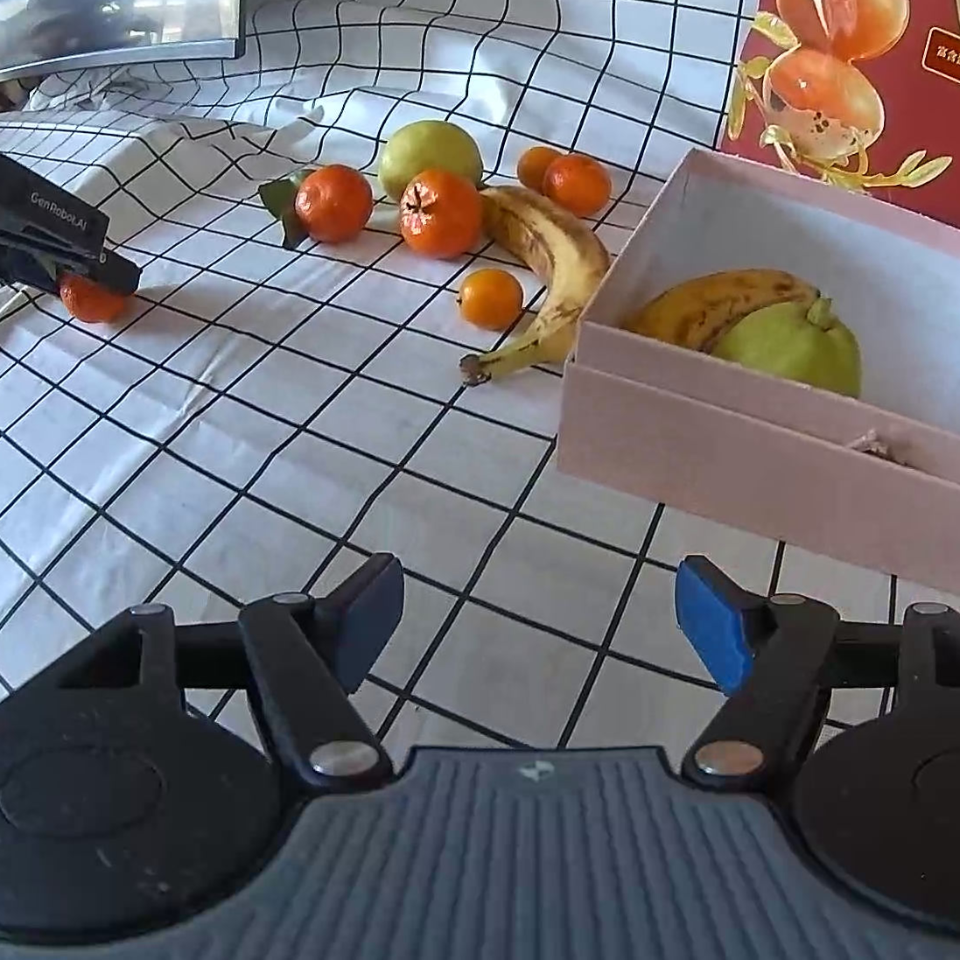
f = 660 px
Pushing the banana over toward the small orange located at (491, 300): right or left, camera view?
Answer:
left
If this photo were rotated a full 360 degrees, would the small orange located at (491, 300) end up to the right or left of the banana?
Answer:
left
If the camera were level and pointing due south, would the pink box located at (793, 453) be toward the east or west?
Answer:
west
